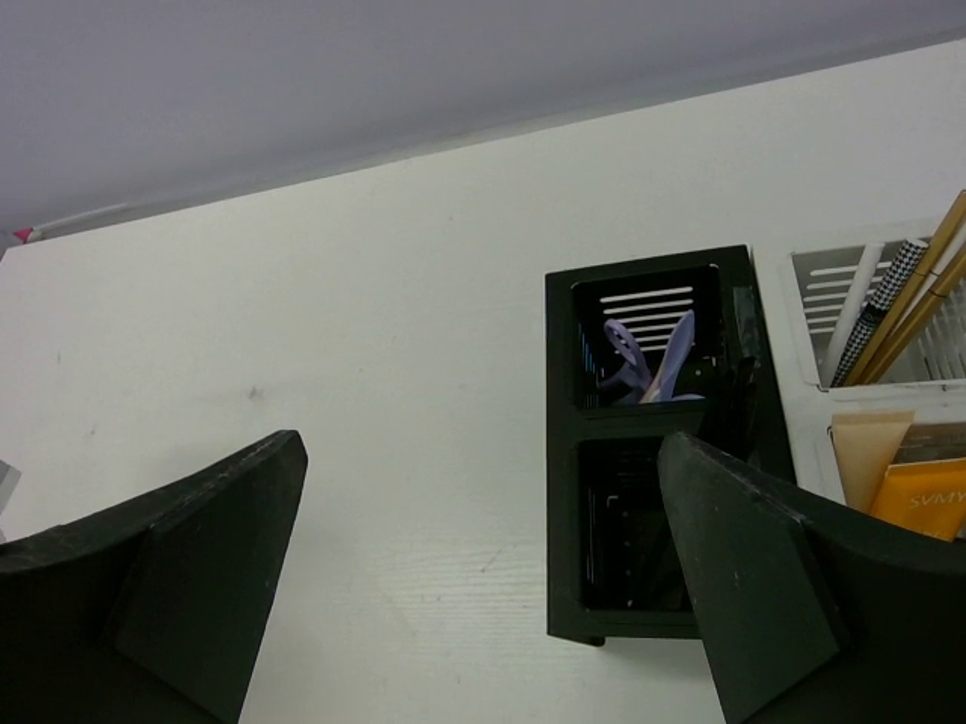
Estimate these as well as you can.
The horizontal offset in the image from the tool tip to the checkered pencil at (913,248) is 20.0 cm to the right.
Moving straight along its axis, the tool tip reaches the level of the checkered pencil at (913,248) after 13.5 cm.
